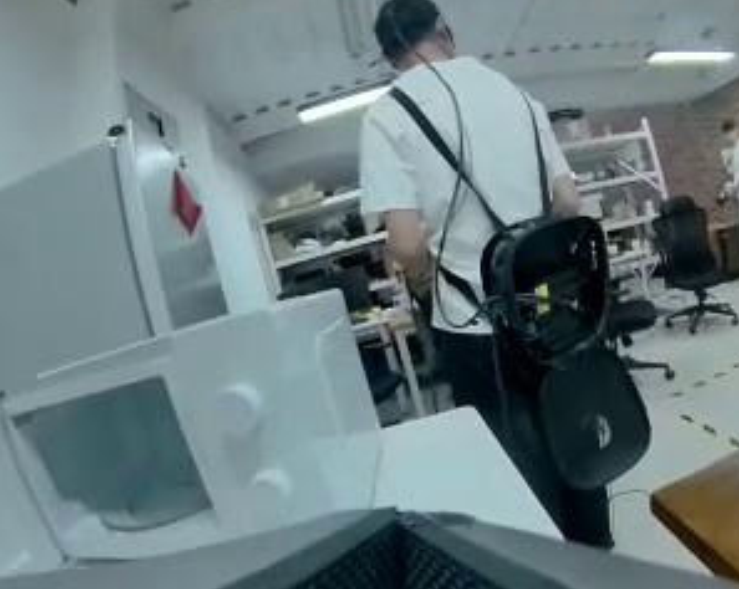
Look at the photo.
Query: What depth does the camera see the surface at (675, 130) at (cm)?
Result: about 342.9 cm
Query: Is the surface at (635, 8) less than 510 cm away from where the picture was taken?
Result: yep
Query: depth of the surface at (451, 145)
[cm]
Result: about 72.6 cm
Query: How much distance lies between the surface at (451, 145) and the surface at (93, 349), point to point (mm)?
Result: about 877 mm
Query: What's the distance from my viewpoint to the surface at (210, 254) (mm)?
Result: about 1134 mm
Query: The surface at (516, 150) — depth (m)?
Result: about 0.726 m
